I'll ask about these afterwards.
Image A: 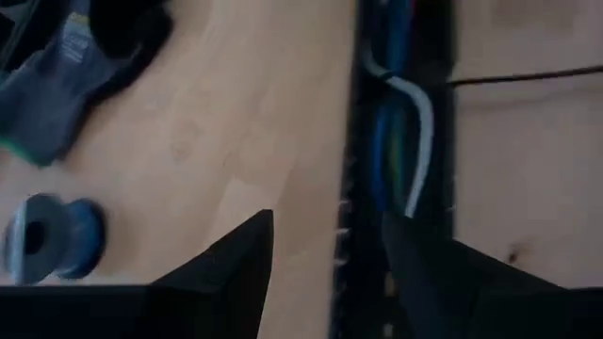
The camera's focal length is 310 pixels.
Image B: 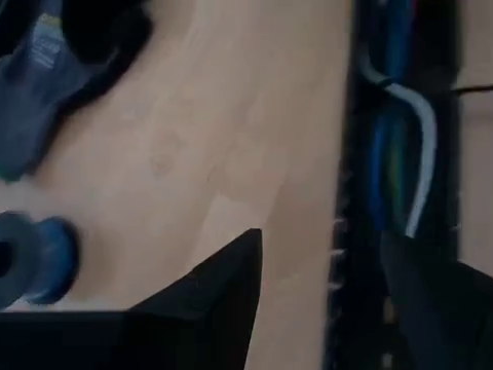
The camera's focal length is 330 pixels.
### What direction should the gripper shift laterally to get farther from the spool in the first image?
Right.

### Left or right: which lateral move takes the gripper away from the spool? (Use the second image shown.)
Right.

